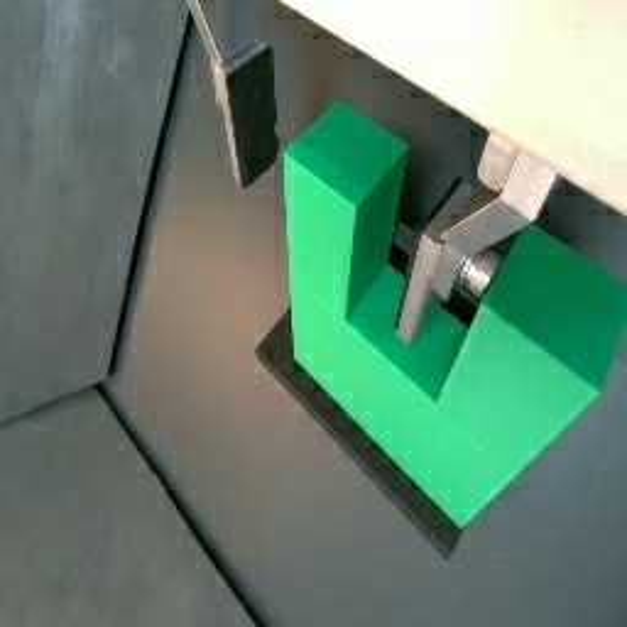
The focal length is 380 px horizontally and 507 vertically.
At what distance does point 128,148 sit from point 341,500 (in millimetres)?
236

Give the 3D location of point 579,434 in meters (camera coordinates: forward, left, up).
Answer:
(0.168, -0.121, -0.041)

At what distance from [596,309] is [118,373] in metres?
0.345

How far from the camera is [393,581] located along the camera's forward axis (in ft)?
0.722

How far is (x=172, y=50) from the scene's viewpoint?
261 mm

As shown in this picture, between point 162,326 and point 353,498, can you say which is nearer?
point 353,498

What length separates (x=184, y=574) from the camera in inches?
11.24

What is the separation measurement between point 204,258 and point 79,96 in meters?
0.118

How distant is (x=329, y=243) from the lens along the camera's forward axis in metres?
0.131

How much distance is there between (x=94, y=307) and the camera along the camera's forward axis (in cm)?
31.4

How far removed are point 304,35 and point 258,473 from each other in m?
0.212

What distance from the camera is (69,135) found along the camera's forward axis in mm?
268

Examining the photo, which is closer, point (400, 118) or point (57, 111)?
point (400, 118)

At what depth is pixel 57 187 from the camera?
278 mm

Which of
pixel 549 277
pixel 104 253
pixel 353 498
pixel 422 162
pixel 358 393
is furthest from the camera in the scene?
pixel 104 253

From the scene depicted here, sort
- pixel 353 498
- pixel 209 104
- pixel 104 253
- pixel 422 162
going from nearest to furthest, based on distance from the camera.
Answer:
1. pixel 422 162
2. pixel 353 498
3. pixel 209 104
4. pixel 104 253

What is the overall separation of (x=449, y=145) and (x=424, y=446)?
0.109 meters

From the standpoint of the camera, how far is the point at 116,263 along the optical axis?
304 millimetres

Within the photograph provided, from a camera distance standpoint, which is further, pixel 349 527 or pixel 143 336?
pixel 143 336

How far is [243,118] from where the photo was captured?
5.86 inches

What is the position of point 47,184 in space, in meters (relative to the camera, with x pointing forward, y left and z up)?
(0.276, 0.189, 0.070)

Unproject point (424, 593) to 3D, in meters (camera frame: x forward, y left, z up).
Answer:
(0.211, -0.066, -0.117)
